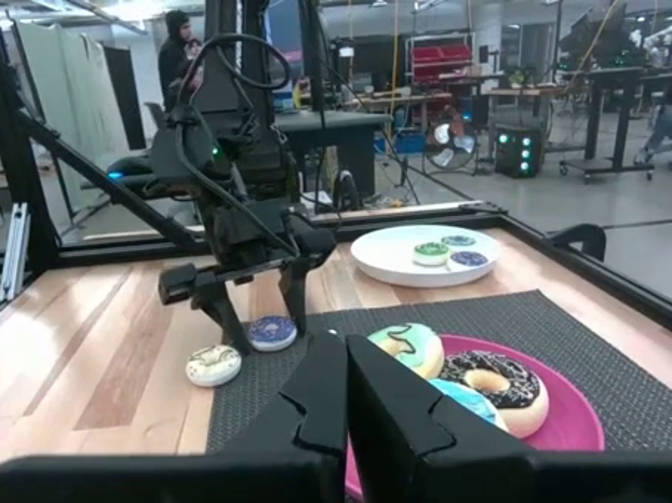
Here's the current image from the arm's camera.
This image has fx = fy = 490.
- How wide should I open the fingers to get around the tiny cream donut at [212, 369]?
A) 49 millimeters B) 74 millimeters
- A
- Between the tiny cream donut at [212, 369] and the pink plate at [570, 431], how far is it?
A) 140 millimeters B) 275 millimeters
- B
